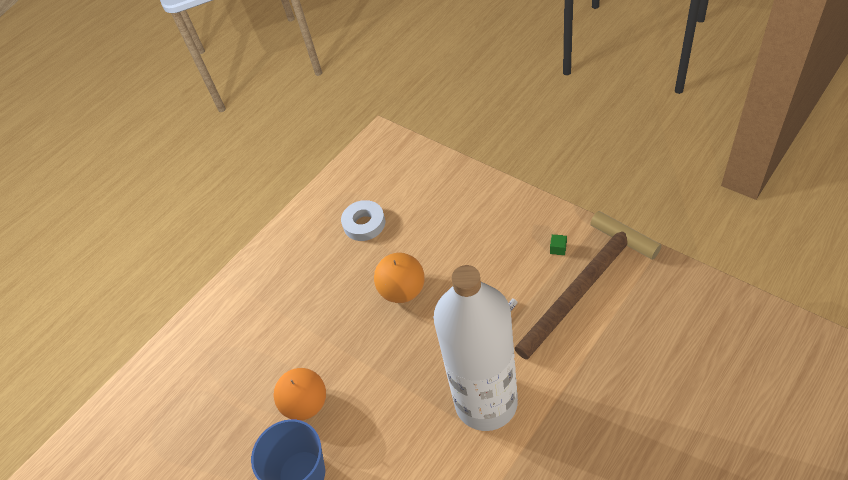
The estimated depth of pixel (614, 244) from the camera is 111.6 cm.
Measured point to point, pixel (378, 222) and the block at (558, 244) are 29.6 cm apart.
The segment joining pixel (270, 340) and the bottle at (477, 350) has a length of 43.2 cm.
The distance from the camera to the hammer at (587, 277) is 108.8 cm.
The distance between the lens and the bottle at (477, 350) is 81.2 cm.
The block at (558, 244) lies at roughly 113.2 cm from the camera.
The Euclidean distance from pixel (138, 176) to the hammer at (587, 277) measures 193.2 cm.
